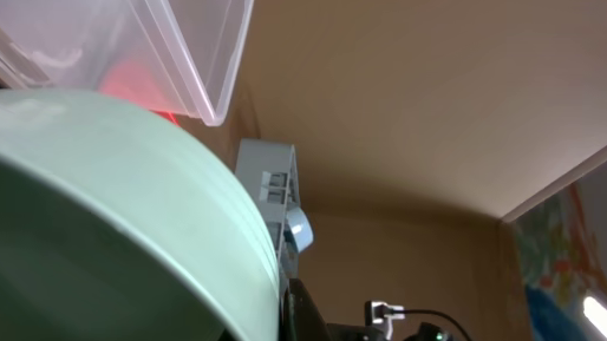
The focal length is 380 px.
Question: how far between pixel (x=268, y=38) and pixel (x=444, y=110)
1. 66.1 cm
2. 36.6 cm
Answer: 2. 36.6 cm

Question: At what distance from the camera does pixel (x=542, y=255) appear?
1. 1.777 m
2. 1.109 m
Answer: 1. 1.777 m

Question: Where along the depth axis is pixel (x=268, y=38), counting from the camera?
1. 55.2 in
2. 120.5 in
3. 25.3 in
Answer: 3. 25.3 in

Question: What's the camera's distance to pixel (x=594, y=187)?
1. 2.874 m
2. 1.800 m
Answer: 2. 1.800 m

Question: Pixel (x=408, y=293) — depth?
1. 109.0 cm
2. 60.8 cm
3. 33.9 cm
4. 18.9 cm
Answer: 1. 109.0 cm

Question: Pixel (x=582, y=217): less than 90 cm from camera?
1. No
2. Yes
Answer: 1. No

